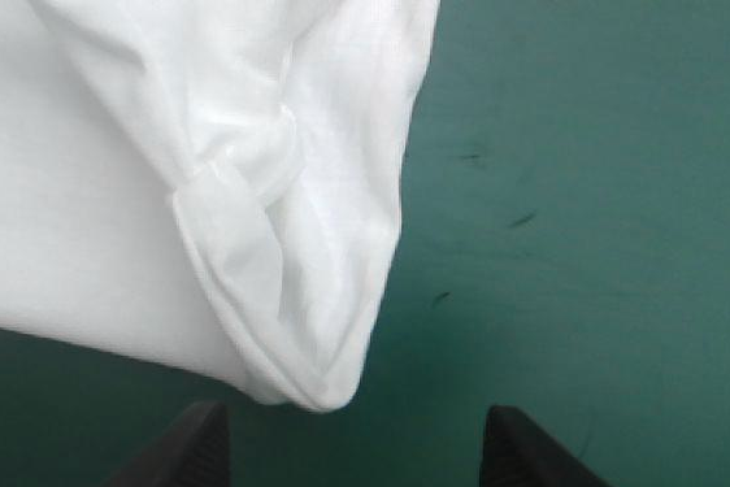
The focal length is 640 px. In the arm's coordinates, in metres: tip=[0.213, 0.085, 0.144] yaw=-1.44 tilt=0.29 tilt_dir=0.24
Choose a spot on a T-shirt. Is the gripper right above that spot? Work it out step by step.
T-shirt: pixel (317, 382)
Spot straight below the gripper: (359, 387)
Error right in the image ≈ -0.011 m
Error up in the image ≈ 0.002 m
Image right, in the arm's axes = (cos(yaw), sin(yaw)) = (cos(-1.44), sin(-1.44)) = (0.130, -0.991)
Image up, in the arm's axes = (-sin(yaw), cos(yaw)) = (0.991, 0.130)
Move = error right × image right + error up × image up = -0.011 × (0.130, -0.991) + 0.002 × (0.991, 0.130) = (0.001, 0.011) m
Target = tip + move = (0.213, 0.085) + (0.001, 0.011) = (0.214, 0.096) m
Distance to move = √(0.001² + 0.011²) = 0.011 m
Lined up (within 0.02 m)? 0.011 < 0.02, so yes
